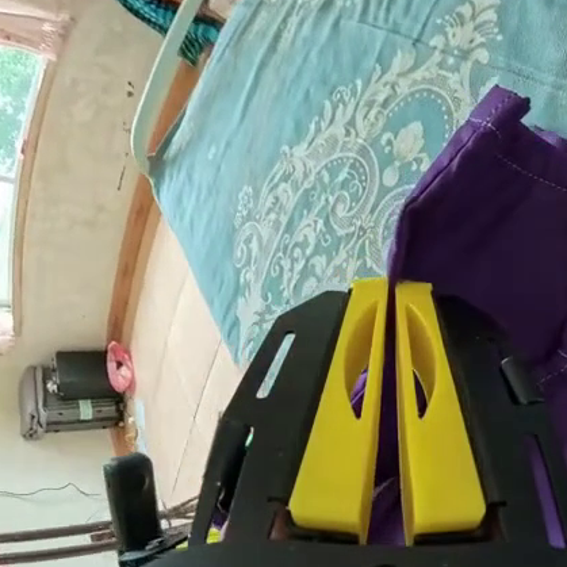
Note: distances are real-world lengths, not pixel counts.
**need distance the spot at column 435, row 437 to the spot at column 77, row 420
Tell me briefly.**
approx 11.0ft

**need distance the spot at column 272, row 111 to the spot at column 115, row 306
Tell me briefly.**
approx 8.9ft

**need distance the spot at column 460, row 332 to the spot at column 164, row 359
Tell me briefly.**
approx 7.2ft

